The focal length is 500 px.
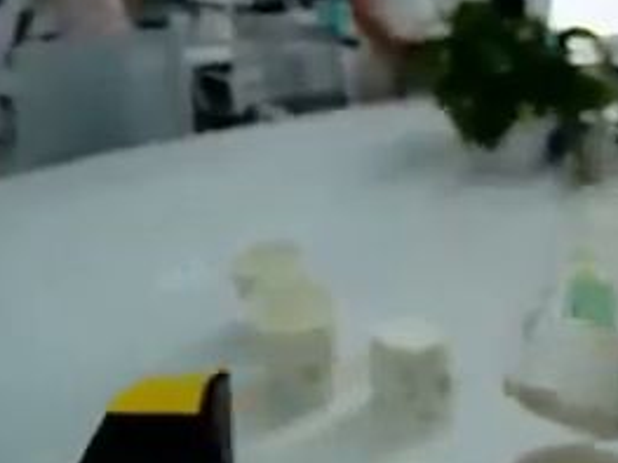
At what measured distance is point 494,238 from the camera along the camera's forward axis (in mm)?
619

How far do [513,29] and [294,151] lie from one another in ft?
1.621

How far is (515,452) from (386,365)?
11.4 cm

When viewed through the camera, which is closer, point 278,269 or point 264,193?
point 278,269

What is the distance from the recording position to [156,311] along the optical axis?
1.698 ft

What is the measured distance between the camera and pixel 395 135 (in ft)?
3.688

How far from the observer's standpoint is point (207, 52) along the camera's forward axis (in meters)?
2.988

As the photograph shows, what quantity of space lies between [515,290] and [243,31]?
2.547 m

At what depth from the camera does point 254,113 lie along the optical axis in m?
2.688

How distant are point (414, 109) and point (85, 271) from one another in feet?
3.484

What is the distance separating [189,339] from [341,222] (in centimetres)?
30.6

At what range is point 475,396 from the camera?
37.1cm

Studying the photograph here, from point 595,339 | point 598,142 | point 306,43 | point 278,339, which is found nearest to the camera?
point 595,339

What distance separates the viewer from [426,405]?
0.326m

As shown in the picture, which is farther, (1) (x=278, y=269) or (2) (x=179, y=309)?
(2) (x=179, y=309)

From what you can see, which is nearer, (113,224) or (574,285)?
(574,285)

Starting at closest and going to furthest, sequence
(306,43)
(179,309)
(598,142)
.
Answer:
(179,309) < (598,142) < (306,43)

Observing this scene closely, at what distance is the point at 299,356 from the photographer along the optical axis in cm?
35.3

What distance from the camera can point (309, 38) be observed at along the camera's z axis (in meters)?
2.831

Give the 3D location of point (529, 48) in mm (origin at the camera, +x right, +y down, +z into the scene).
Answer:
(343, -294, 704)

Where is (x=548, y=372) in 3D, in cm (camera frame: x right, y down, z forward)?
(7.9, 5.1, 15.5)

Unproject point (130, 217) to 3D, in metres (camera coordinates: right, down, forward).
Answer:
(-0.281, -0.013, 0.743)

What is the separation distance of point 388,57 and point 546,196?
1.004m
